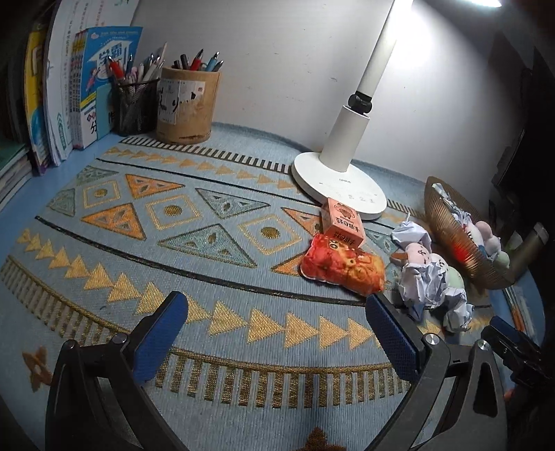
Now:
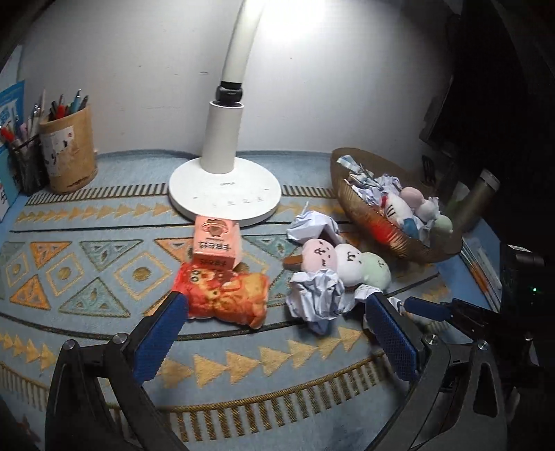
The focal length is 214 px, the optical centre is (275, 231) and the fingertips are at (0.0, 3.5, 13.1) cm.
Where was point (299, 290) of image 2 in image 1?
[414, 275]
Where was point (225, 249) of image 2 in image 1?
[356, 230]
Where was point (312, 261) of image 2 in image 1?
[417, 258]
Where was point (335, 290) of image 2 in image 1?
[444, 277]
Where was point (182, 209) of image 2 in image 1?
[310, 189]
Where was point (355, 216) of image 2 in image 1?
[444, 235]
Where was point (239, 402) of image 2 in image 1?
[354, 368]
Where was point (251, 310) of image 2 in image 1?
[378, 283]
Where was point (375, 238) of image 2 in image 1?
[454, 257]
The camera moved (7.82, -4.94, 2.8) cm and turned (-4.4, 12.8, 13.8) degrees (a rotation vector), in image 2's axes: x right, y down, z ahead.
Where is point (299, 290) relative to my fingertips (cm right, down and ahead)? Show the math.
Same point in image 1: (414, 275)
Lens distortion: large, but it has little effect on this depth
Without the rotation = (414, 275) rotated by (4.4, -12.8, -13.8) degrees = (357, 229)
Disparity in y = 229 - 290 = -61 px
Pixels from centre = 229 - 231 = -2 px
Depth = (focal length * move down - pixels from centre * move ahead) / disparity = (214 * (-4.94) - (-2) * 2.8) / (-61) = (-1057.16 - (-5.6)) / (-61) = -1051.56 / (-61) = 17.2 cm
Right of the camera ≈ 2.0 cm
Down from the camera ≈ 4.9 cm
Offset = (right, down, depth) - fingertips = (2.0, 4.9, 17.2) - (0.0, 3.5, 13.1) = (2.0, 1.4, 4.1) cm
Would closing now pinch that exact spot? no
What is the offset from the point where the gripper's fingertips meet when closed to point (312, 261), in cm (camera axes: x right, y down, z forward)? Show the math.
Same point in image 1: (417, 258)
Lens distortion: large, but it has little effect on this depth
Without the rotation = (417, 258) rotated by (4.4, -12.8, -13.8) degrees = (357, 214)
Disparity in y = 214 - 261 = -47 px
Pixels from centre = 214 - 231 = -17 px
Depth = (focal length * move down - pixels from centre * move ahead) / disparity = (214 * (-4.94) - (-17) * 2.8) / (-47) = (-1057.16 - (-47.6)) / (-47) = -1009.56 / (-47) = 21.5 cm
Right of the camera = (x - centre x) * depth / focal length = (312 - 275) * 21.5 / 214 = 3.7 cm
Down from the camera = (y - centre y) * depth / focal length = (261 - 231) * 21.5 / 214 = 3.0 cm
Offset = (right, down, depth) - fingertips = (3.7, 3.0, 21.5) - (0.0, 3.5, 13.1) = (3.7, -0.5, 8.4) cm
Would closing now pinch that exact spot? no
